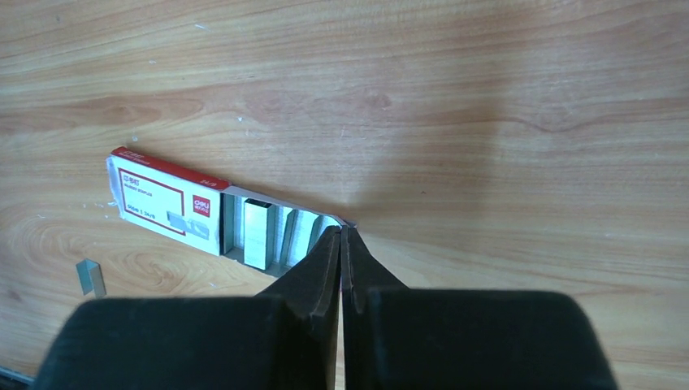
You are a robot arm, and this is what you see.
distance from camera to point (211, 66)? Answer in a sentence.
Relative to the camera, point (211, 66) sits at a depth of 15.0cm.
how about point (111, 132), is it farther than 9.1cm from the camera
yes
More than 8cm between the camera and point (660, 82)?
yes
